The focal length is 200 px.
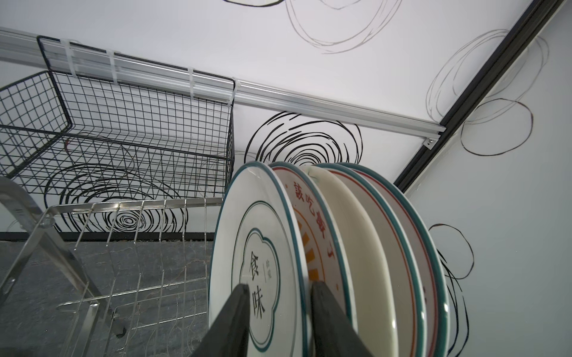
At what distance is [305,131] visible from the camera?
0.471 metres

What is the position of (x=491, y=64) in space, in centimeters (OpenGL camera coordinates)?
(45.1, 22.5, -42.3)

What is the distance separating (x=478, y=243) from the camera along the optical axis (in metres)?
0.439

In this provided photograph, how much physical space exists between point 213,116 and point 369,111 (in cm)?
33.4

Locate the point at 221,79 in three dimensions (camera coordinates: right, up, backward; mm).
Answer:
(-100, 157, -339)

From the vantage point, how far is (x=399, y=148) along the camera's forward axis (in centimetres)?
54.6

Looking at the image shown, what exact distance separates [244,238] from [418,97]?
50.6cm

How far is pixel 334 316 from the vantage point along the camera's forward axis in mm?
69

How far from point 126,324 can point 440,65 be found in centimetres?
82.4

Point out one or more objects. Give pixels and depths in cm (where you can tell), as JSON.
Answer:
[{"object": "dish rack", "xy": [139, 216]}, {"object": "character plate", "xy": [257, 247], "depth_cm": 14.5}]

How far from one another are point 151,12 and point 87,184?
1.317 ft

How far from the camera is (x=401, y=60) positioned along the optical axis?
15.68 inches

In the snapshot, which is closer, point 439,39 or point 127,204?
point 127,204

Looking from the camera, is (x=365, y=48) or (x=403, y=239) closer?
(x=403, y=239)

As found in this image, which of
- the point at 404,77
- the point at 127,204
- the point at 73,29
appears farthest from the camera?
the point at 404,77

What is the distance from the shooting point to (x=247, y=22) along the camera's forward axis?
0.319 m

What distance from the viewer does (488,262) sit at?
0.420 metres

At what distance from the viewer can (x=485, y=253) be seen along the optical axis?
16.79 inches
